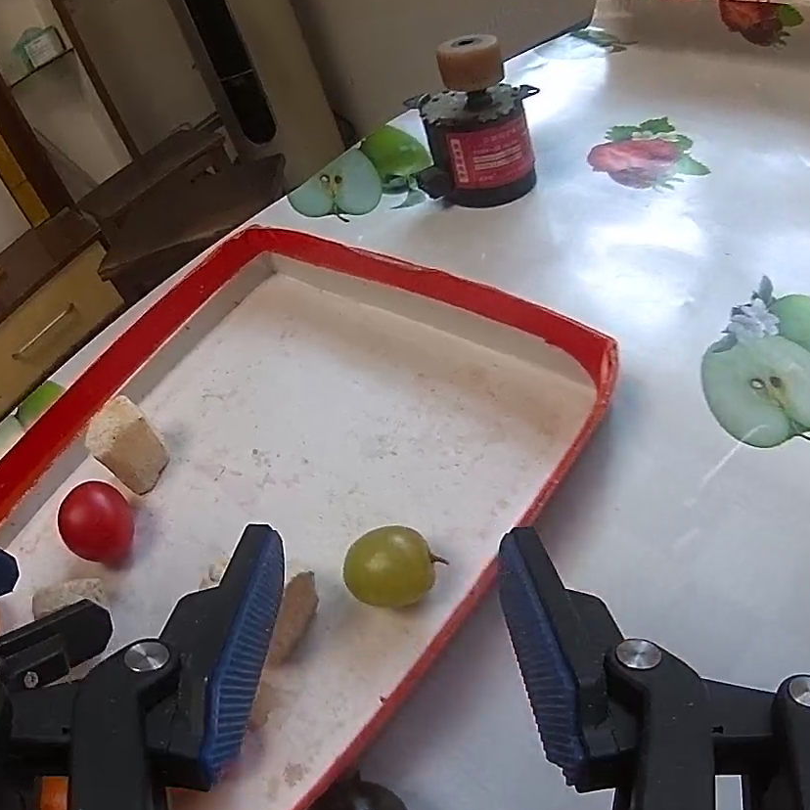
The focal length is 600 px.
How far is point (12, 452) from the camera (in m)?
0.239
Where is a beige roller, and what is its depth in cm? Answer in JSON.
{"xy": [471, 62], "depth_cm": 26.6}
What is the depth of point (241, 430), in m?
0.249
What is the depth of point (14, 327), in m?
1.452
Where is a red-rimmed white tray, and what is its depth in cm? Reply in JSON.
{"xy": [596, 358], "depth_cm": 20.0}
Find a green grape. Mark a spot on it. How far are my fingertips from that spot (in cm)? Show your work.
Where the fingertips would meet: pixel (391, 552), depth ≈ 12.9 cm
Green grape: pixel (389, 564), depth ≈ 17.2 cm
Forward = object depth − fingertip depth = 17.2 − 12.9 = 4.3 cm
Right of the fingertips ≈ 0.0 cm
Down from the fingertips ≈ 1.6 cm
Distance = √(forward² + right² + down²) = √(4.3² + 0.0² + 1.6²) = 4.6 cm
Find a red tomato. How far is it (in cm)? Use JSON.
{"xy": [93, 521], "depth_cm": 20.7}
